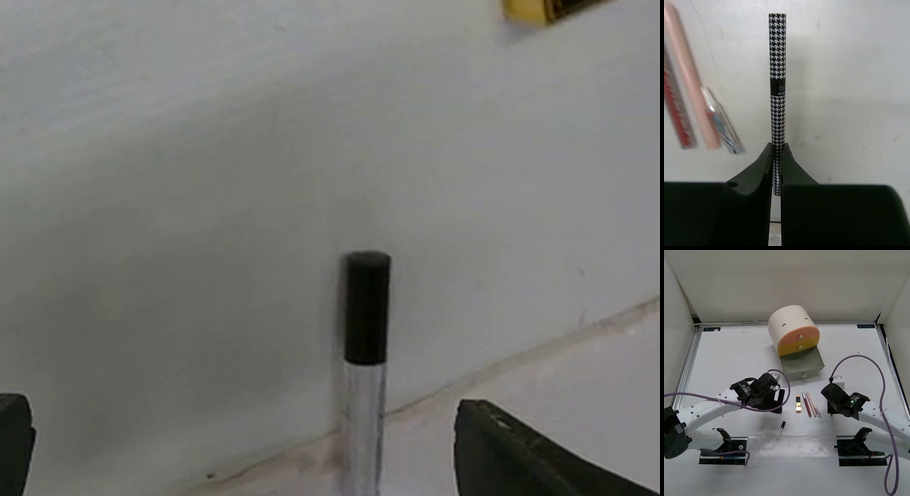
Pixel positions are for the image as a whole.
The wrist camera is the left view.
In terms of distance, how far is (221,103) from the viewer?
0.699 ft

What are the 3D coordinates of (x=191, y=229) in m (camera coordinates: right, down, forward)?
(-0.040, -0.005, 0.224)

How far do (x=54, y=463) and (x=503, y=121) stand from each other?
17.7 cm

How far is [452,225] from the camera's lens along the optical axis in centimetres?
25.0

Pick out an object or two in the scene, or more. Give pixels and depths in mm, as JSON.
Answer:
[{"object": "black cap", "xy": [368, 311], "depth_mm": 238}]

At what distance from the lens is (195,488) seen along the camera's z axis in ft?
0.849

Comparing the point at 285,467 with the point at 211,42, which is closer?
the point at 211,42

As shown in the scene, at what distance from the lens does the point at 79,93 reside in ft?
0.658

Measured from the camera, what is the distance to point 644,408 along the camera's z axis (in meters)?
0.304

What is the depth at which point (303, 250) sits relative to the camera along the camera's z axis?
0.237 m

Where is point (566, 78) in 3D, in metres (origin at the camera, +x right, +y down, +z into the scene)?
(0.070, -0.050, 0.243)

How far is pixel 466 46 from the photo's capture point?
229mm

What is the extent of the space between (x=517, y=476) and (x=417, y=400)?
0.540ft

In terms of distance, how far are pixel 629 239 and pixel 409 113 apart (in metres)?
0.097

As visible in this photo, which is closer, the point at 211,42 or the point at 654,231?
the point at 211,42

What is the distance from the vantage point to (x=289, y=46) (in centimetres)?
21.3

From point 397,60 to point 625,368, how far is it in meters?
0.150

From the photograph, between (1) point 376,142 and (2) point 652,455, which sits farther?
(2) point 652,455
